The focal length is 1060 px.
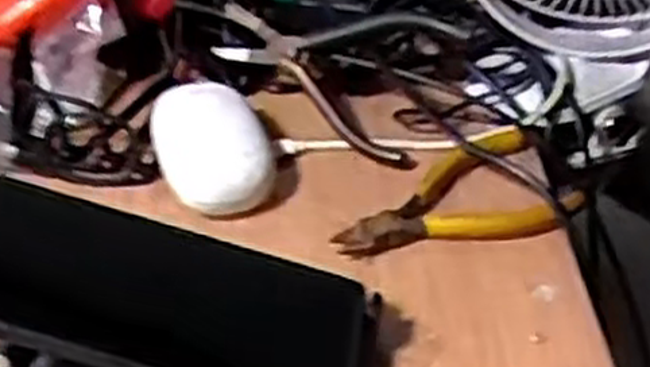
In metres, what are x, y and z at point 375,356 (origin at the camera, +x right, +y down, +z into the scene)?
(0.021, 0.072, 0.446)

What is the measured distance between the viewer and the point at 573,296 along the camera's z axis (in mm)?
473

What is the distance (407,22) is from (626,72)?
0.139 meters

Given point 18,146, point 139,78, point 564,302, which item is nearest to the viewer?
point 564,302

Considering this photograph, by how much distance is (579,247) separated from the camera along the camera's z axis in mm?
520

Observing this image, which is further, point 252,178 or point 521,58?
point 521,58

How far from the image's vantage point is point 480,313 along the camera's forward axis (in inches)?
18.32

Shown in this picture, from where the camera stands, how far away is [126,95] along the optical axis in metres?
0.649

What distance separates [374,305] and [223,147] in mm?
132

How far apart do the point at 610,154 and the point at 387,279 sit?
195 millimetres

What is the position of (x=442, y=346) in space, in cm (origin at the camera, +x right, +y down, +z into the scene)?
(5.0, 6.8, 45.0)

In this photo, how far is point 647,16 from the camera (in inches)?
24.40

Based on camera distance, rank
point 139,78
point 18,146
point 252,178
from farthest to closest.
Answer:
point 139,78 → point 18,146 → point 252,178

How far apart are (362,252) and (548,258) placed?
0.285 feet

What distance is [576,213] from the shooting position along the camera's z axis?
509mm

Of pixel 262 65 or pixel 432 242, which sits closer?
pixel 432 242

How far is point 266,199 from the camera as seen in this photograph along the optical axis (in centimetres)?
53.1

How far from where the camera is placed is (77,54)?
0.615m

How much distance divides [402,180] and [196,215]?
106 millimetres

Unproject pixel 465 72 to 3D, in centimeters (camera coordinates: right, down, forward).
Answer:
(8.1, -6.4, 60.3)

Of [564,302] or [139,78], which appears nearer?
[564,302]

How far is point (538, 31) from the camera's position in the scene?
63.4 cm

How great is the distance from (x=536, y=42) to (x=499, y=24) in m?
0.024
